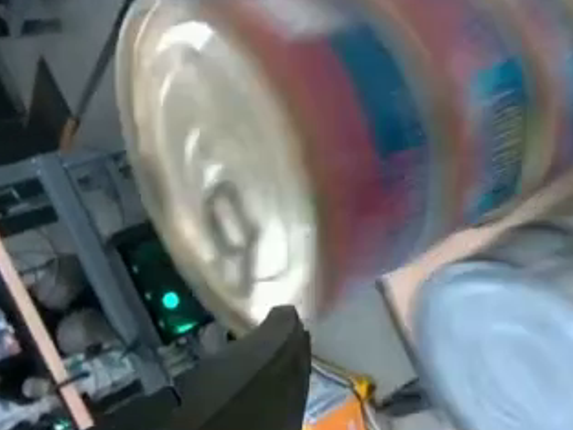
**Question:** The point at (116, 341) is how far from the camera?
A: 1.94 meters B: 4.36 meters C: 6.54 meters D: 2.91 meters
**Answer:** D

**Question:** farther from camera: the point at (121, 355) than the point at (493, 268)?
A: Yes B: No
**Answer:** A

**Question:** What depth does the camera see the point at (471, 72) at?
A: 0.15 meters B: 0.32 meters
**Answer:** A

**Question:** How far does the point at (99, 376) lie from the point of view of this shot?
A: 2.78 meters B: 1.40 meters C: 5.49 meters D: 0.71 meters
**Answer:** A

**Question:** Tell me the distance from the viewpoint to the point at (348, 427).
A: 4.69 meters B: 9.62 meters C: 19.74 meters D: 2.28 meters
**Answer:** D

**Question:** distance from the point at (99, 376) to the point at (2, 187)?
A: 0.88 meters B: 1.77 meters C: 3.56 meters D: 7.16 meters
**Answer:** A

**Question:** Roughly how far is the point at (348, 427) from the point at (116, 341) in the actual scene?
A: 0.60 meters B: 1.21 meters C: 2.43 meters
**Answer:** B

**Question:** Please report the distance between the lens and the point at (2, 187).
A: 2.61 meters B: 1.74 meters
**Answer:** A

